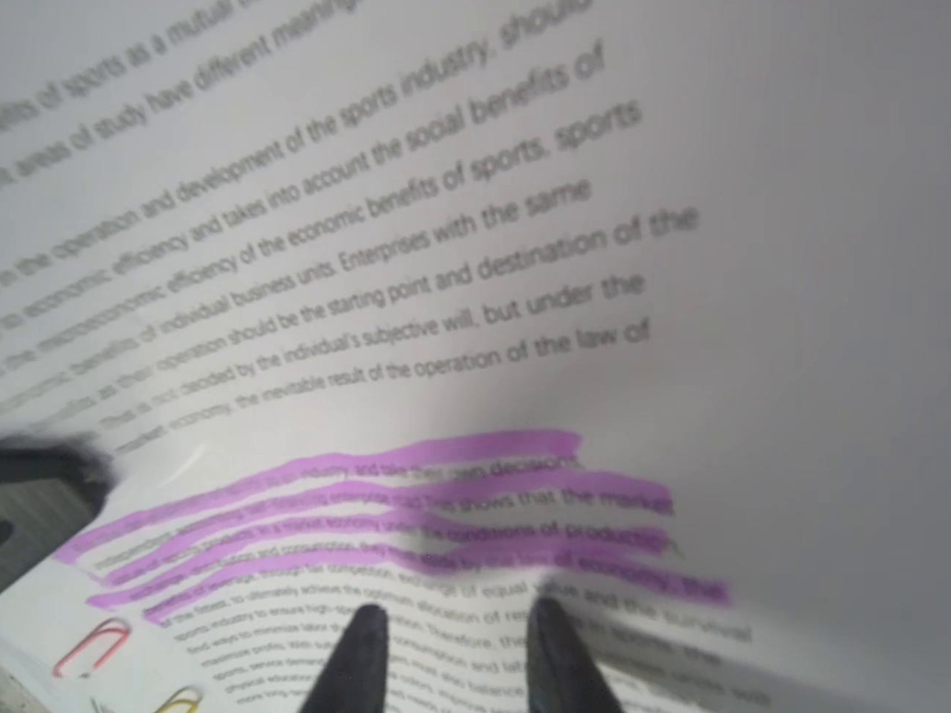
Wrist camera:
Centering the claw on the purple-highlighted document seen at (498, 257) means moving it 0.7 centimeters to the right and 6.9 centimeters up.
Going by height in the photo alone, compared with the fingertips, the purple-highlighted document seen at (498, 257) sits higher.
